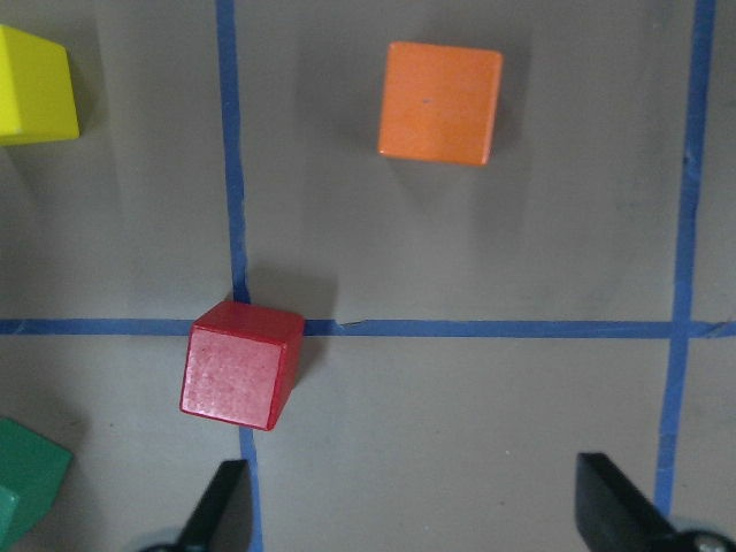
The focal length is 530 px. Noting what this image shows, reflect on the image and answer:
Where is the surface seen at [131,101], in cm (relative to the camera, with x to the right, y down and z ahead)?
(-12.9, -9.4, 28.8)

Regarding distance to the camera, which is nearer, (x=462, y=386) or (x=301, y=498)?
(x=462, y=386)

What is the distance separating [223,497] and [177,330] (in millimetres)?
206

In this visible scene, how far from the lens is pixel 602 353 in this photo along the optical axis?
0.976 feet

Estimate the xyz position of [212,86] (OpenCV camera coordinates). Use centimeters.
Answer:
(-8.4, -10.1, 28.4)

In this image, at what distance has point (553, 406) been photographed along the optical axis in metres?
0.305

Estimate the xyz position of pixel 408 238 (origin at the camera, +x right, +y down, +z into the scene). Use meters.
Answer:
(0.021, -0.021, 0.293)

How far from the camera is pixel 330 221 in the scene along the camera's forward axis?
0.294 m

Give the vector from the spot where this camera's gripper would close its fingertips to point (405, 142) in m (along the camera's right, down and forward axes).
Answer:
(0.004, -0.117, 0.075)

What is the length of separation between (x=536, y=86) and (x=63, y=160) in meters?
0.259

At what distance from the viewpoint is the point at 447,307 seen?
0.299 m

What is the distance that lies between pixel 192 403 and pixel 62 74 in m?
0.185

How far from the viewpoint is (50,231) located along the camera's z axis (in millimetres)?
306

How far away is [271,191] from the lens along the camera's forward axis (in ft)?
0.962

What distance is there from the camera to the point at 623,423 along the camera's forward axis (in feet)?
0.998

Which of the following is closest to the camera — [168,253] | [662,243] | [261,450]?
[662,243]

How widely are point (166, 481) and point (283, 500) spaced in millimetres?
74

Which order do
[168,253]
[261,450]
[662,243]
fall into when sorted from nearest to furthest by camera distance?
[662,243] → [168,253] → [261,450]

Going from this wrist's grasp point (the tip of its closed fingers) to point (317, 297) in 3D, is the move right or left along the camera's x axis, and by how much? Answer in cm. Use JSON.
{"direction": "left", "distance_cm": 4.1}

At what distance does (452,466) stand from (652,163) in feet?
0.659

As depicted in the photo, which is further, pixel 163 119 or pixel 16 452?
pixel 16 452

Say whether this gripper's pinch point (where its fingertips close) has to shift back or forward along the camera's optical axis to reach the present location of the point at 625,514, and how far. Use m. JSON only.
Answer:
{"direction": "back", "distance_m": 0.044}

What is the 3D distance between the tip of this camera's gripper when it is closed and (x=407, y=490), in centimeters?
17.8

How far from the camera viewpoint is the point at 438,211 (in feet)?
0.947

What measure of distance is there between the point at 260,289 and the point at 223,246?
3.1cm

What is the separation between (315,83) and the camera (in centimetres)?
28.0
